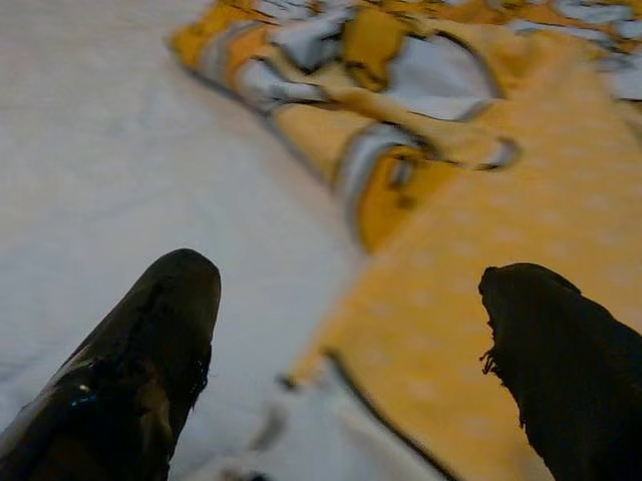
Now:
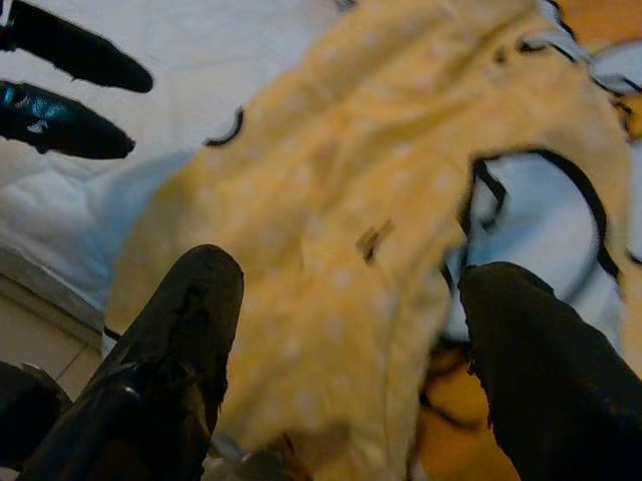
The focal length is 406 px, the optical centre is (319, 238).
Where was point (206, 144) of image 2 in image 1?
hidden
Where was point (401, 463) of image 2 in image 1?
out of view
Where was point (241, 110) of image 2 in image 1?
hidden
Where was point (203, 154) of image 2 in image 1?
hidden
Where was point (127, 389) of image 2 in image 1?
on the gripper
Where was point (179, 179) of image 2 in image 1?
hidden
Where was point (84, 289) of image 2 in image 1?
out of view
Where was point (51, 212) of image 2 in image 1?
out of view
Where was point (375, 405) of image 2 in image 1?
out of view
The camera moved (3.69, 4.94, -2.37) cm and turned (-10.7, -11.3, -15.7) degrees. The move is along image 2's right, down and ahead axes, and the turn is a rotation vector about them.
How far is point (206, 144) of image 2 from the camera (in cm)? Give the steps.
Match in image 1: hidden, so can't triangulate
Depth ≈ 29.6 cm
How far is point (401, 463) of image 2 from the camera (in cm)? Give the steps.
Match in image 1: out of view, so can't triangulate
Depth ≈ 19.7 cm
